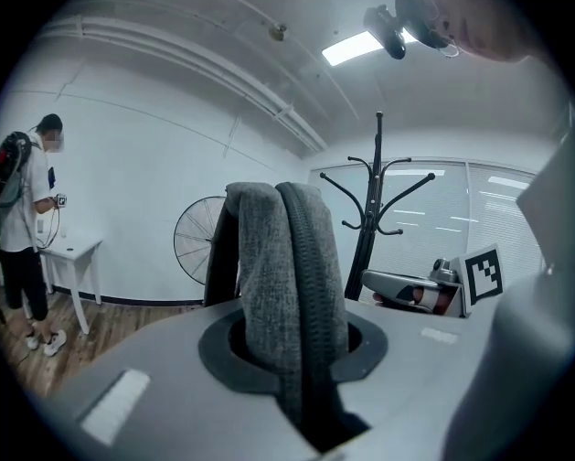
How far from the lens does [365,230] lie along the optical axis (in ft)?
1.35

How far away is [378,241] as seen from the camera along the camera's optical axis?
4.486ft

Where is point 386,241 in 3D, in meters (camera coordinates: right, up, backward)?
(1.074, -0.121, -1.315)

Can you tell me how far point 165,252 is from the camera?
1189 mm

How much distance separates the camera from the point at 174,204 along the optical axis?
119.7 centimetres

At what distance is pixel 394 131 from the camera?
127.9 cm

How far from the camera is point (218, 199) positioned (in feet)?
3.35

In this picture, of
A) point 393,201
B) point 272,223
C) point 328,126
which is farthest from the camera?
point 328,126

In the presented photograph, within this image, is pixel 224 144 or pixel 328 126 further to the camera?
pixel 328 126

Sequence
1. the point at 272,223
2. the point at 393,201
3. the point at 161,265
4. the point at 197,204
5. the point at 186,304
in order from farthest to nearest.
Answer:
the point at 186,304 > the point at 161,265 > the point at 197,204 > the point at 393,201 > the point at 272,223

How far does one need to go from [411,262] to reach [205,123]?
272.9 cm

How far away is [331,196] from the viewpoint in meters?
1.86

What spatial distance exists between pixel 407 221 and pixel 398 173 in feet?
1.92

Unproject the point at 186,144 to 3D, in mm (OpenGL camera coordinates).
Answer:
(-1105, 923, -1144)

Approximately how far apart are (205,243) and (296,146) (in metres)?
2.18

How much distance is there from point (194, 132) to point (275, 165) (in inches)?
47.51

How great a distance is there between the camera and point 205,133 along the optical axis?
4.081 ft

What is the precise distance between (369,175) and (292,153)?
2098 mm

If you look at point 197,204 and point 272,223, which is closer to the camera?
point 272,223

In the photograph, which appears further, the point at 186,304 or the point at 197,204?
the point at 186,304

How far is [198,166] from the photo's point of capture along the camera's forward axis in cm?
129.8

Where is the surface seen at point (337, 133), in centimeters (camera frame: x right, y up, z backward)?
(81.9, 158.0, -187.6)

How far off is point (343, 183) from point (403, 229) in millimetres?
961
